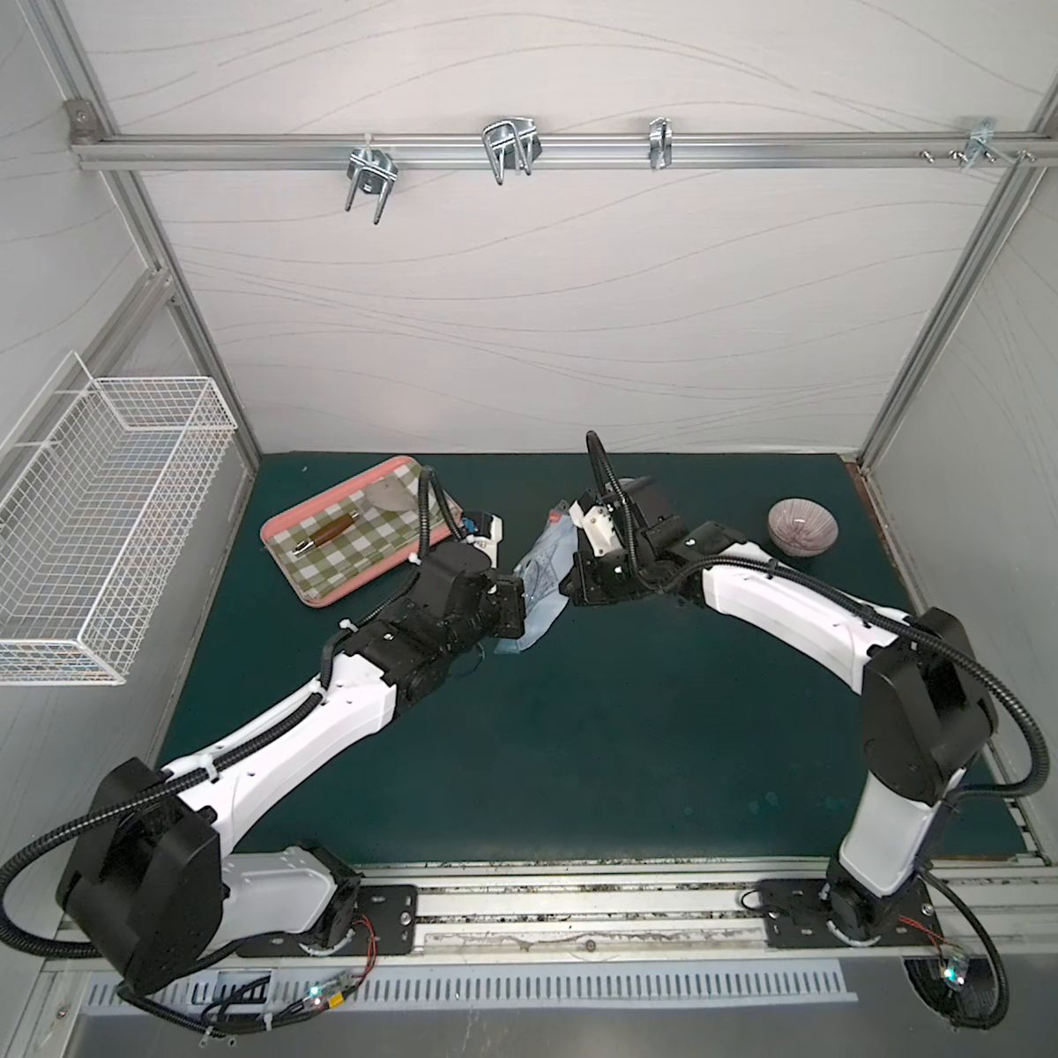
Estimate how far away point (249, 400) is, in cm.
115.8
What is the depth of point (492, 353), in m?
1.099
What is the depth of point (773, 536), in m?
1.069
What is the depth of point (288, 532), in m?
1.105
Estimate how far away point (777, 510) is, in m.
1.106
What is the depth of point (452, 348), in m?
1.091
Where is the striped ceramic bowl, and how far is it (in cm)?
(800, 527), 111.6 cm
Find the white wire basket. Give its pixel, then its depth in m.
(110, 478), 0.770 m
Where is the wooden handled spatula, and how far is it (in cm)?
(388, 492), 115.7 cm
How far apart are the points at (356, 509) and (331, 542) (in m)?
0.071
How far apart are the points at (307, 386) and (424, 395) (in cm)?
20.6
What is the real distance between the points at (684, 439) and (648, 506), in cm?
57.7
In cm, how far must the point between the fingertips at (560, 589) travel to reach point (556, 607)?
2.7
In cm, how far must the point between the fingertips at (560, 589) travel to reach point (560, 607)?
3.2
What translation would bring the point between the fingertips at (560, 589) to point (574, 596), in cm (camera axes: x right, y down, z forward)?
1.4, -0.2, -9.5
